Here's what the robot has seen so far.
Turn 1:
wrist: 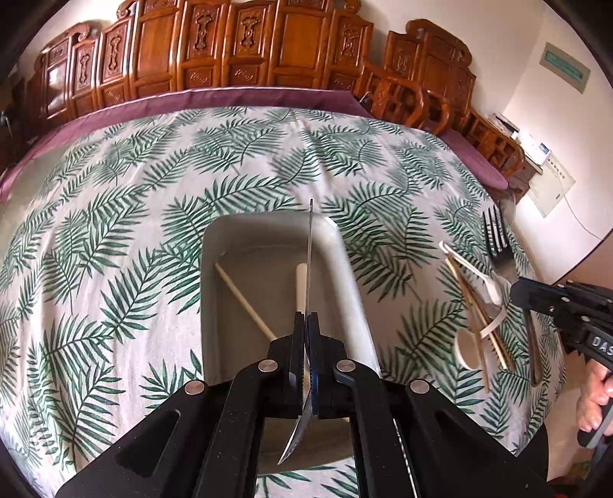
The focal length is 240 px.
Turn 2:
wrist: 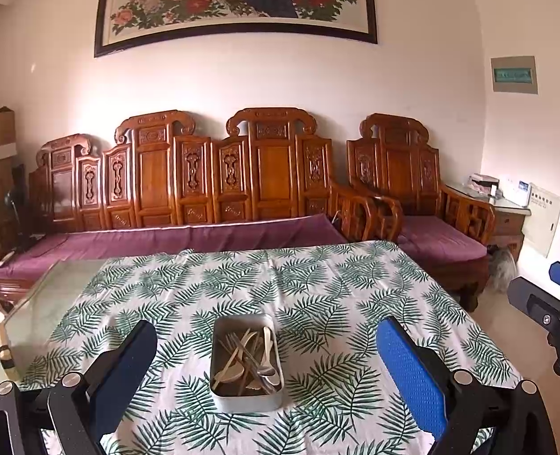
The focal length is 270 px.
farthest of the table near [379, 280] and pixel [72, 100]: pixel [72, 100]
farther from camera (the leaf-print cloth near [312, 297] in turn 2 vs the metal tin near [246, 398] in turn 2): leaf-print cloth
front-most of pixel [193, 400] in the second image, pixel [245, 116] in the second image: pixel [193, 400] in the second image
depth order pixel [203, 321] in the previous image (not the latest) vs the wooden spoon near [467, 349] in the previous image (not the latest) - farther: wooden spoon near [467, 349] in the previous image (not the latest)
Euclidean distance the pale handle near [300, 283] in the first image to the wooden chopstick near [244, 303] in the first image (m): 0.06
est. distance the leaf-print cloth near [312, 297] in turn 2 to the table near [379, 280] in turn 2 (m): 0.23
